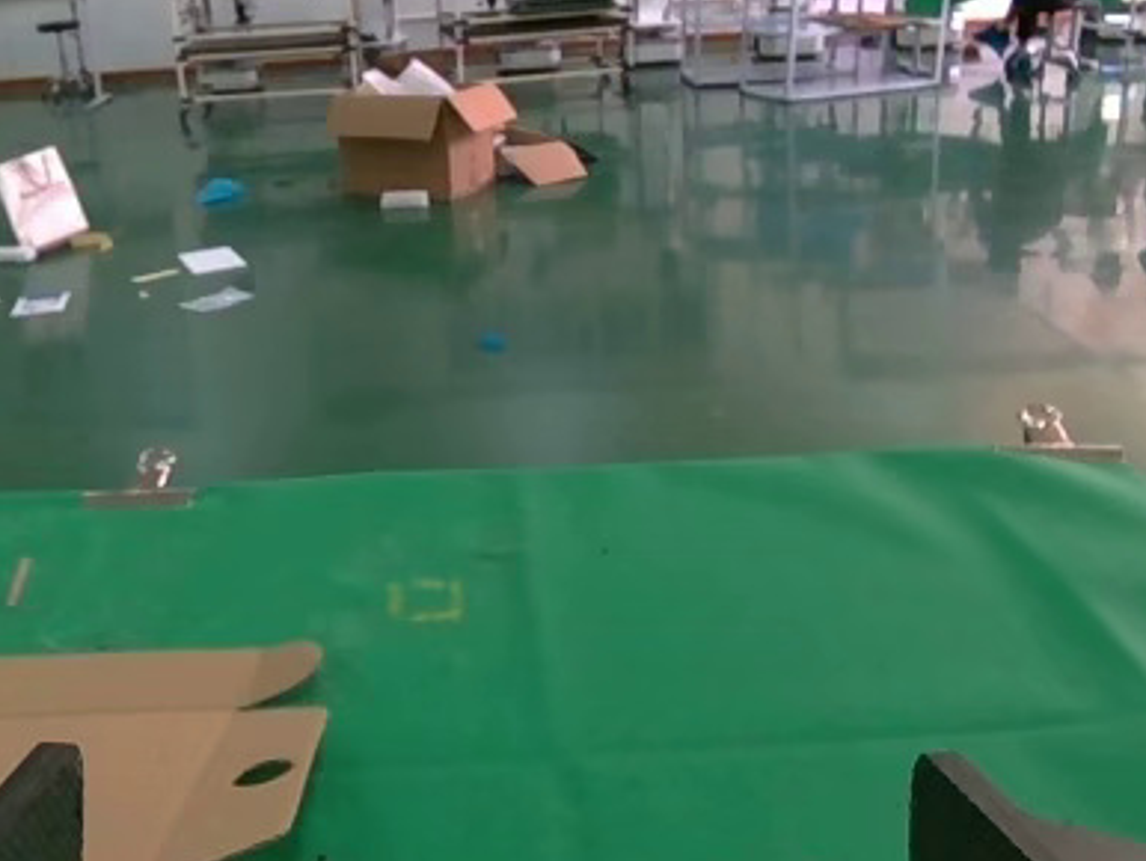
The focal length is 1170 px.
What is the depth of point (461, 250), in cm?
423.1
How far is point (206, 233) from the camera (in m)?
4.507
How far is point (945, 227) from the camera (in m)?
4.289
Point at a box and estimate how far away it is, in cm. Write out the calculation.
Position in the image: (405, 141)
Opposite edges: (340, 145), (494, 141)
Span in the image = √((494 - 340)² + (145 - 141)²) = 154 px
Actual span ≈ 59.9 cm
Distance from the camera = focal length · actual span / span in the image = 1170 · 59.9 / 154 = 455.1 cm
